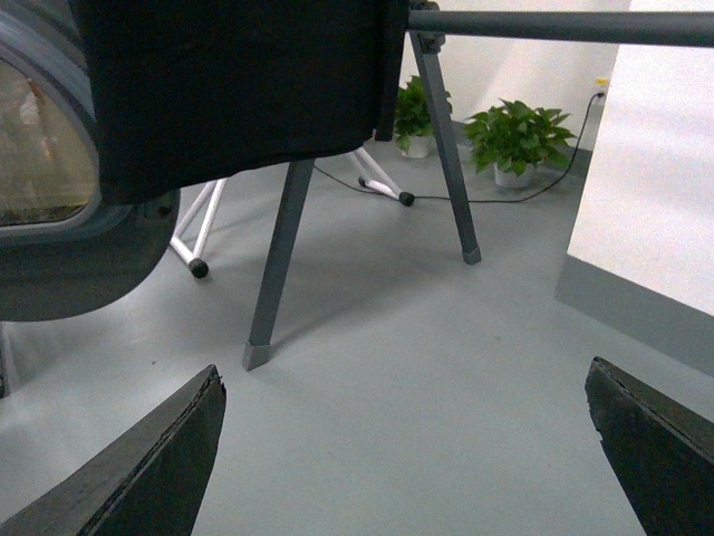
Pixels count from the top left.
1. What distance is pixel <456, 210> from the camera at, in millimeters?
1111 mm
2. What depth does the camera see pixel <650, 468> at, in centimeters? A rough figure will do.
8 cm
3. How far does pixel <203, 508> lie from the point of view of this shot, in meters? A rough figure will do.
0.08 m
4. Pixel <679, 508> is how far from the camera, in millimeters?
74 mm
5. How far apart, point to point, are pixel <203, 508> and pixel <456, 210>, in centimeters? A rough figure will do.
108 cm
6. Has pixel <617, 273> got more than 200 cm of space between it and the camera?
no
